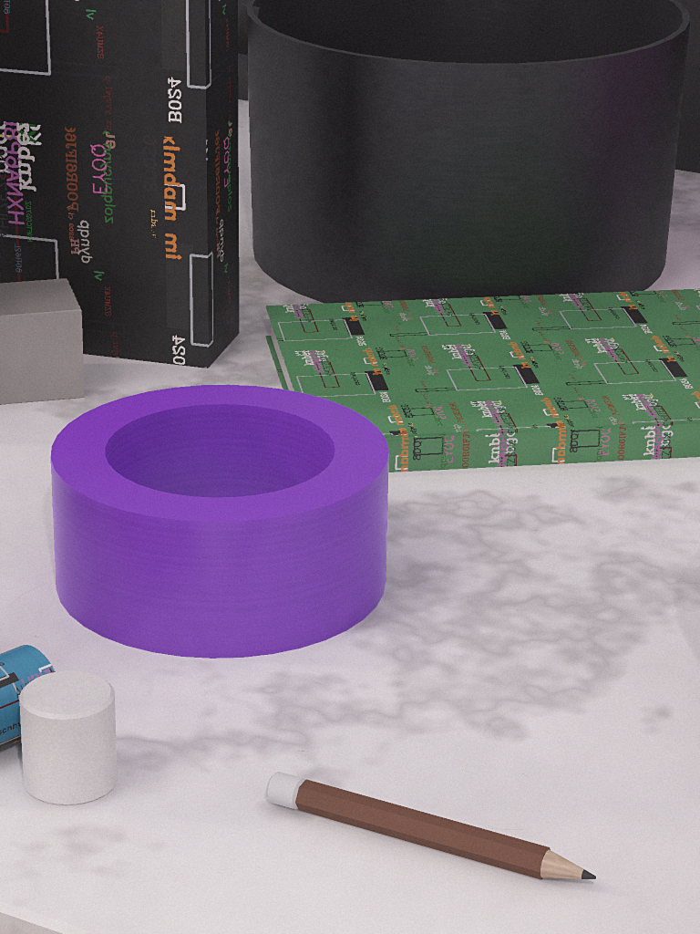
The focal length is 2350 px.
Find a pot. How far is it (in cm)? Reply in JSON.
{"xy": [462, 144], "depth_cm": 98.7}
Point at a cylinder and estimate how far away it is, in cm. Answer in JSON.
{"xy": [68, 737], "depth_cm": 65.7}
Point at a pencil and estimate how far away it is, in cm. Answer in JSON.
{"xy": [421, 828], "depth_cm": 64.7}
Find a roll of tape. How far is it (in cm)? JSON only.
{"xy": [220, 546], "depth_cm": 73.0}
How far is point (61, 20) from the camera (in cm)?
92.5
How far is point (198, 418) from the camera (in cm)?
81.3
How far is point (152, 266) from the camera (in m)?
0.96
